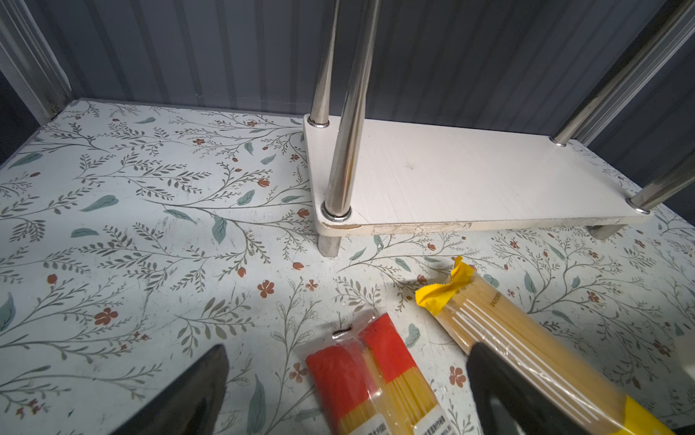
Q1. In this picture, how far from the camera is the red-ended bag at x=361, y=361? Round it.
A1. 19 cm

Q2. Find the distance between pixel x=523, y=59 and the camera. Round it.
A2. 53 cm

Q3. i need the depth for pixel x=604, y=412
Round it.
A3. 18 cm

